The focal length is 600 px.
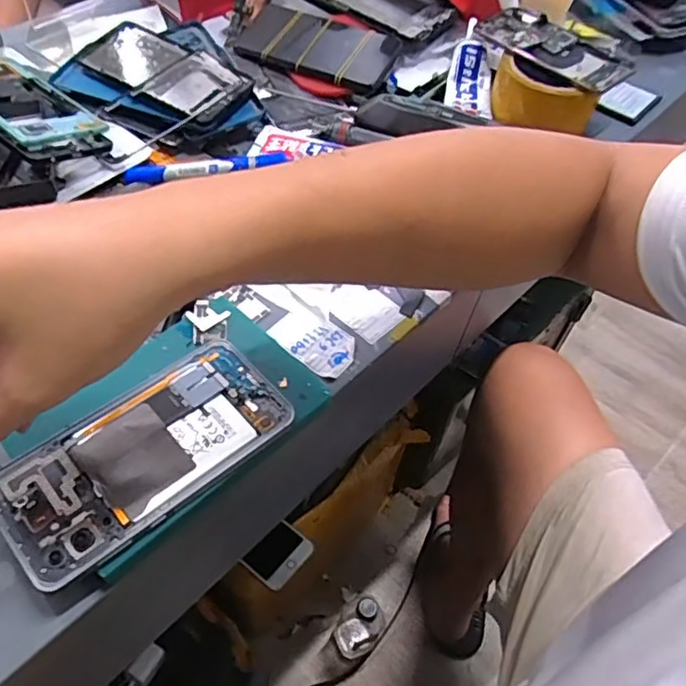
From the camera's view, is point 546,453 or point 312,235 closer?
point 312,235

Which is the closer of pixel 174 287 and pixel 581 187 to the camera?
pixel 174 287

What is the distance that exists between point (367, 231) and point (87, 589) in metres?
0.23

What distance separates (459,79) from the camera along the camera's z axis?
589 millimetres

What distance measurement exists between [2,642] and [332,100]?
502mm

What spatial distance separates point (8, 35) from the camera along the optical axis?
60.6cm

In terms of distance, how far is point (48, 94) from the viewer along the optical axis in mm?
528

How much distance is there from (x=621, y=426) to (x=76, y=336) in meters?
1.26

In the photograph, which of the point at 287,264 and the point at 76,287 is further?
the point at 287,264

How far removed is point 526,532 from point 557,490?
0.175 ft

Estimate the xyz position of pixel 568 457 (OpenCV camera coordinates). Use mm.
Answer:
(244, 125, 664)

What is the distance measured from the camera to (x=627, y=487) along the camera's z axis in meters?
0.60

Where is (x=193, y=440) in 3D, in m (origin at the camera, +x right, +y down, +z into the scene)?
(-0.084, 0.055, 0.329)

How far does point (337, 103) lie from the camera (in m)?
0.57

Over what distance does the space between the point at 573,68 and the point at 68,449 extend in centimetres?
52.3

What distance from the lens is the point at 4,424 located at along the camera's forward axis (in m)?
0.24

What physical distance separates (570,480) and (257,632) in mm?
613

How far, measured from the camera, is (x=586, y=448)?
0.66m

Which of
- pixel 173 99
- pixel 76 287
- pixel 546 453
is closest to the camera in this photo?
pixel 76 287

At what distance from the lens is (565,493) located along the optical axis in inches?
23.39

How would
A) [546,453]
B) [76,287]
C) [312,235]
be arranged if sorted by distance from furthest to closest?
[546,453] → [312,235] → [76,287]

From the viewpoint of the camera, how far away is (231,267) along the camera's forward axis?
0.24 metres

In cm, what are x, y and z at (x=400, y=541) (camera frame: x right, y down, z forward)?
(10.3, 35.9, 107.6)
